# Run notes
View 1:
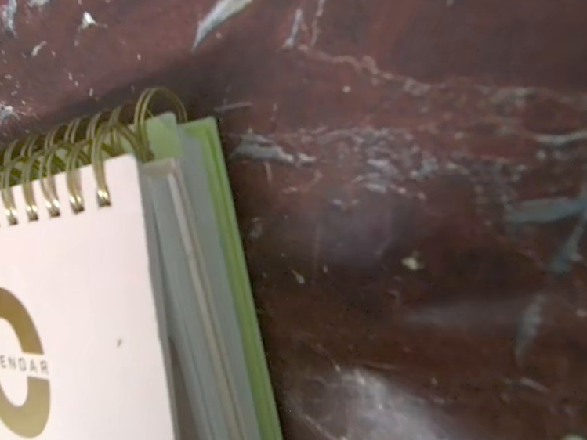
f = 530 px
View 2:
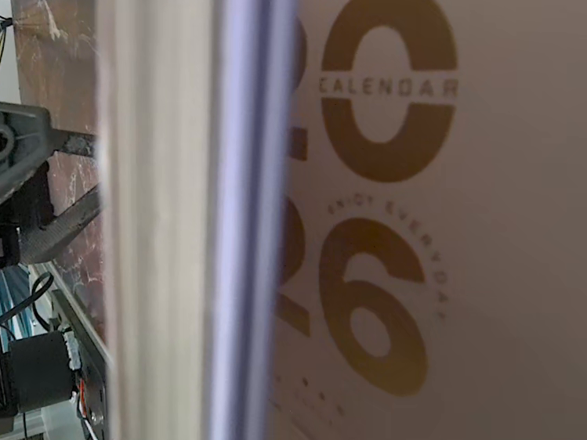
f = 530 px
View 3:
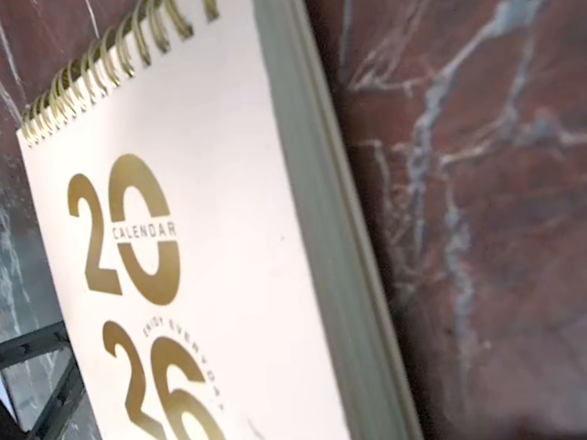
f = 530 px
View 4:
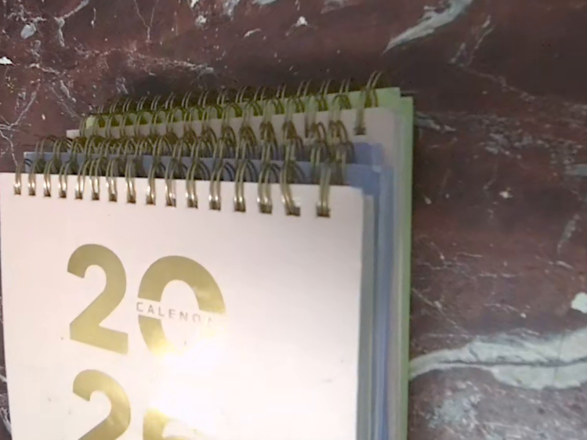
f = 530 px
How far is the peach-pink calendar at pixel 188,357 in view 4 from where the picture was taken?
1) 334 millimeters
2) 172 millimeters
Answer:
2
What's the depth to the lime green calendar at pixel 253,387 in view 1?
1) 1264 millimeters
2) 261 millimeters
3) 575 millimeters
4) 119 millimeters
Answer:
4
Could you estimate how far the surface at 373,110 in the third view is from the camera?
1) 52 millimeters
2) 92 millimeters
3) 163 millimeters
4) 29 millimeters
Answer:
2
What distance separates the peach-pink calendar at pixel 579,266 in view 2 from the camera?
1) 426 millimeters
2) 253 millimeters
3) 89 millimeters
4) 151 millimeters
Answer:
3
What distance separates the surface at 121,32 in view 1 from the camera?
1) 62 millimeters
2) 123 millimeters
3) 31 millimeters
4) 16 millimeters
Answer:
2
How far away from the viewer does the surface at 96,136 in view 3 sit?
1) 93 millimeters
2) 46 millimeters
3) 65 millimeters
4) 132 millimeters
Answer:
4
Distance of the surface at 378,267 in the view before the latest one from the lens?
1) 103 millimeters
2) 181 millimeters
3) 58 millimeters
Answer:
1
